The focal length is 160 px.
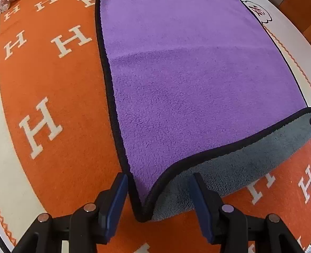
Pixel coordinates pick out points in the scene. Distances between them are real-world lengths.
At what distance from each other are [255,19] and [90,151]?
0.358 m

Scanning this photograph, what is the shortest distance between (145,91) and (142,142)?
0.049 meters

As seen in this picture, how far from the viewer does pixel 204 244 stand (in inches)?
4.74

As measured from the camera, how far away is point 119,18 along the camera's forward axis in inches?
6.92

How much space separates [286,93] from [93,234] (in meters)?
0.275

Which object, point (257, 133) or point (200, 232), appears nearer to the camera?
point (200, 232)

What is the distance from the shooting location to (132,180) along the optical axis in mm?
128

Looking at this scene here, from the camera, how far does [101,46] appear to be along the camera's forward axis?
0.162 metres

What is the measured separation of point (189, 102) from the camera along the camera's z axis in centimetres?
15.3

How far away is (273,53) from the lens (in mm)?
201

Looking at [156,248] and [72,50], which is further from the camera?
[72,50]

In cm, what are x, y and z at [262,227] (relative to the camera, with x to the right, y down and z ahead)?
(5.8, 5.3, 6.1)

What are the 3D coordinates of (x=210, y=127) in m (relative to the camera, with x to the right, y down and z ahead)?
(0.052, 0.000, 0.149)

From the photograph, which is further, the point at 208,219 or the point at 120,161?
the point at 120,161

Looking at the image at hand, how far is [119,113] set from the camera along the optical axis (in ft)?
0.467

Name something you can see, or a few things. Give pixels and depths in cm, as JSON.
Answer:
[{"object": "orange tablecloth", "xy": [57, 142], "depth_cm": 13.2}, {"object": "purple towel", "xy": [197, 62], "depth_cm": 16.8}, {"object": "grey underside", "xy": [231, 168], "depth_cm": 13.2}]

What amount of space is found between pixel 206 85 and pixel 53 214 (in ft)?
0.652

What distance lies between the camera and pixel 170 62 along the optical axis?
16.4cm
